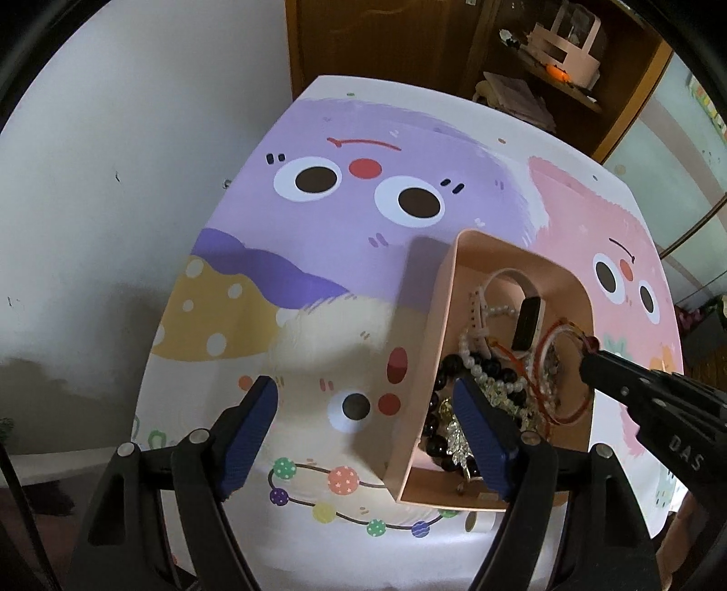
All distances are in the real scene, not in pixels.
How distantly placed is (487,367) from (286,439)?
0.470ft

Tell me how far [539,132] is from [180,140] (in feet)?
2.932

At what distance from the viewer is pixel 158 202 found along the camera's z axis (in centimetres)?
58.9

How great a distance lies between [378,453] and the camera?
166mm

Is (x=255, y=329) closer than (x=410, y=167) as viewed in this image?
Yes

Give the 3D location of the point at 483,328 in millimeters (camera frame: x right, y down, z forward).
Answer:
(81, 13, 174)

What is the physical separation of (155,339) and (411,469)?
21.6cm

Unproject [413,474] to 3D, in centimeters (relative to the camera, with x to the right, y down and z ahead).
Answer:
(3.3, 10.6, 15.4)

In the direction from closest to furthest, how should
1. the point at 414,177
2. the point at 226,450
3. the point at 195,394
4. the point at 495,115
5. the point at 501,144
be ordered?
1. the point at 226,450
2. the point at 195,394
3. the point at 414,177
4. the point at 501,144
5. the point at 495,115

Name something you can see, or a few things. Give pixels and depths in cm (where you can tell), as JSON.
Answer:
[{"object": "red bracelet", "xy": [545, 346]}, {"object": "white wall", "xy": [114, 181]}, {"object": "shelf", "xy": [523, 67]}, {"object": "white-strapped watch", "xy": [527, 318], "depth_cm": 18.6}, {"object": "pink tray", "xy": [455, 290]}]

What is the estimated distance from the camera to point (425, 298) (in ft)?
0.690

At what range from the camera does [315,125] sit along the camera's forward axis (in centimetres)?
28.9

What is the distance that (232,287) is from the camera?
20.3cm

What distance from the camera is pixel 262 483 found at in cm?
15.1

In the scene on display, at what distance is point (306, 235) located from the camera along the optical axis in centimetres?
22.4

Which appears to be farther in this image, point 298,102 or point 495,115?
point 495,115

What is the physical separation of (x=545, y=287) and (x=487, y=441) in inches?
7.28

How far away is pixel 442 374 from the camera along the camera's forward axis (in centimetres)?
17.6
